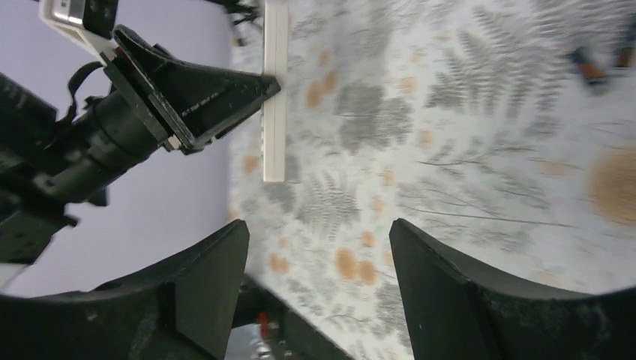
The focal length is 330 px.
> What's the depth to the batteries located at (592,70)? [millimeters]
201 millimeters
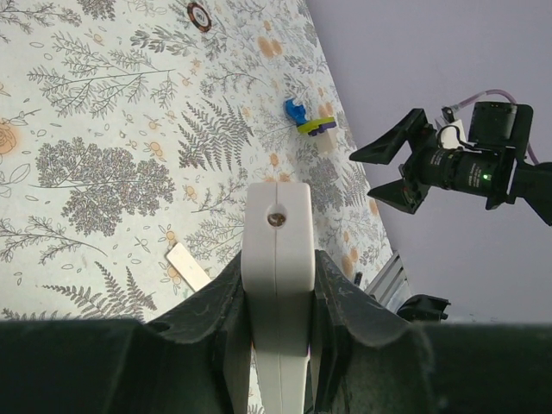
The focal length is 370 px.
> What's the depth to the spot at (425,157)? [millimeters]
519 millimeters
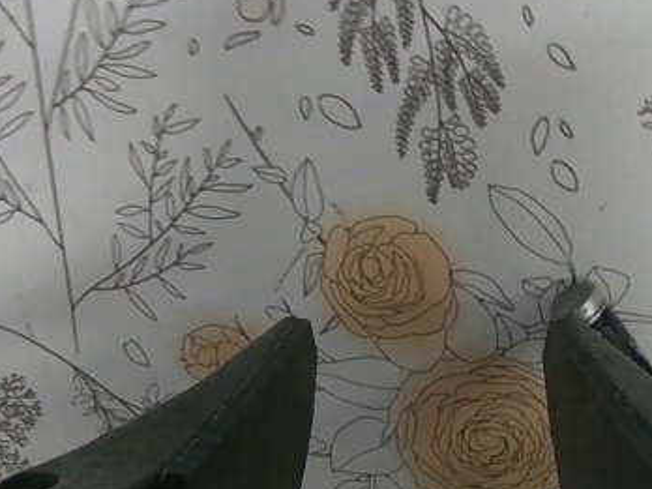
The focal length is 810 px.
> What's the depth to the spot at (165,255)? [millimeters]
168 millimeters
